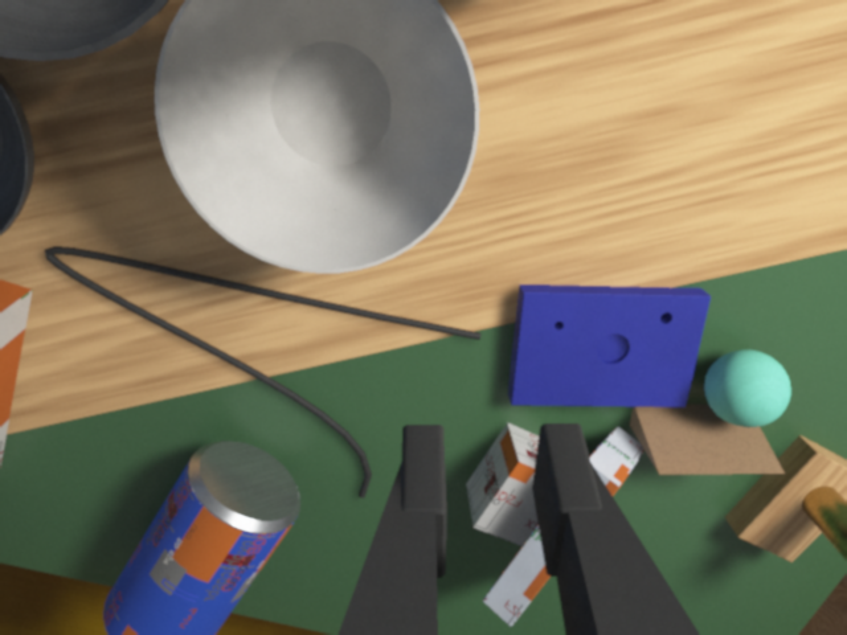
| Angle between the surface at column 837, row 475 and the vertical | 90 degrees |
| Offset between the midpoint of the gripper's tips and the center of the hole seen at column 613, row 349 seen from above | 0.14 m |
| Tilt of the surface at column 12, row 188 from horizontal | 38 degrees |
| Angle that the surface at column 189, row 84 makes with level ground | 62 degrees |
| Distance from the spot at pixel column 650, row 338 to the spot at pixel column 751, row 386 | 0.06 m |
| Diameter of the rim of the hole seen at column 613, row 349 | 0.02 m |
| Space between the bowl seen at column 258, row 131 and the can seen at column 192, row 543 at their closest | 0.13 m |
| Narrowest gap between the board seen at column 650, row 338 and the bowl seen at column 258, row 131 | 0.09 m |
